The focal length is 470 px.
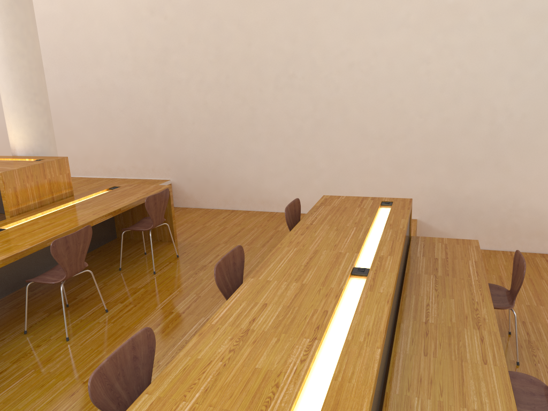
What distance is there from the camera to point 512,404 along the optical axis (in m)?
1.95

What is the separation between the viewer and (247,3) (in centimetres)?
538

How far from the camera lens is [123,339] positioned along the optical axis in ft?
10.3

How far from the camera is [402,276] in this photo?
10.5 ft

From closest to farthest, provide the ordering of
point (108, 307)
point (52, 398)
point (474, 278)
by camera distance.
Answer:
point (52, 398)
point (474, 278)
point (108, 307)

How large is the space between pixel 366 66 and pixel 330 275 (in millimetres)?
3305

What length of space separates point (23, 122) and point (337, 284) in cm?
379

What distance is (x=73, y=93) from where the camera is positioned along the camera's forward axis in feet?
21.1

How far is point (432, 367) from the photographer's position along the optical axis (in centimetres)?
222

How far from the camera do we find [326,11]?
5.14m

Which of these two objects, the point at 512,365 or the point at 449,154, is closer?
the point at 512,365

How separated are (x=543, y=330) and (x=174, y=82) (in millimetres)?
4730

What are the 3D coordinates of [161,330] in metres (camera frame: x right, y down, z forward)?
(-0.76, 0.85, 3.23)

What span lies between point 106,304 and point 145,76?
3401mm

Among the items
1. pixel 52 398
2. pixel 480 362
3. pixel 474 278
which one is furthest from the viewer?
pixel 474 278

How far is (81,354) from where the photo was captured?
299 centimetres

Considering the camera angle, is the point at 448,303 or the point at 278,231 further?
the point at 278,231

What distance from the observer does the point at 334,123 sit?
5428 mm

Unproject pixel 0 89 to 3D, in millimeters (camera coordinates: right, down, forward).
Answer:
(-2671, -1133, 4640)

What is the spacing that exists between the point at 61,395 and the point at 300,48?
417 centimetres

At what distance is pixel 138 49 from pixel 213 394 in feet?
17.4

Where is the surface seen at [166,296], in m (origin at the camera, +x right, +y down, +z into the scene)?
(-0.85, 0.72, 3.75)

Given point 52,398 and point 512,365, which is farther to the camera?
point 512,365
